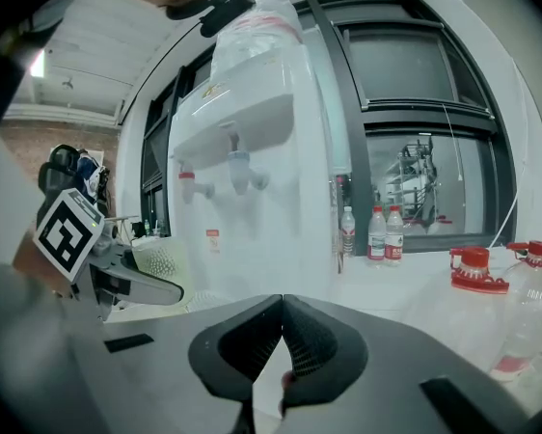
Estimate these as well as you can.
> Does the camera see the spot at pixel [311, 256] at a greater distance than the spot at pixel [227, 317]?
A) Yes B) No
A
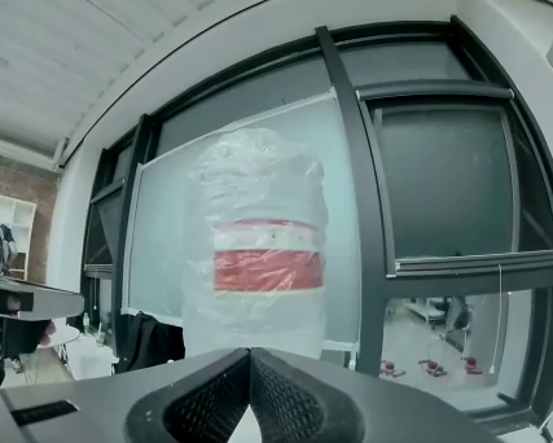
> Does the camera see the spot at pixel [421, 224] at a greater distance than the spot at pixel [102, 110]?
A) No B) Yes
A
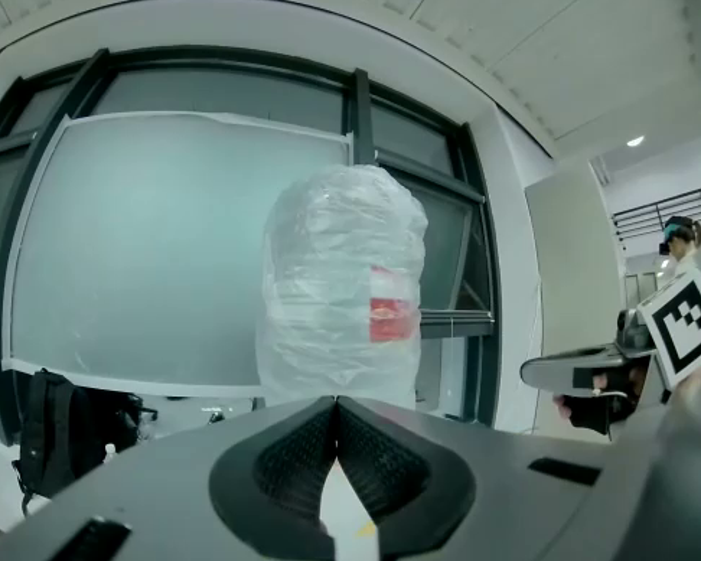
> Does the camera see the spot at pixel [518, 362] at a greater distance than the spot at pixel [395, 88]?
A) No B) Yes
A
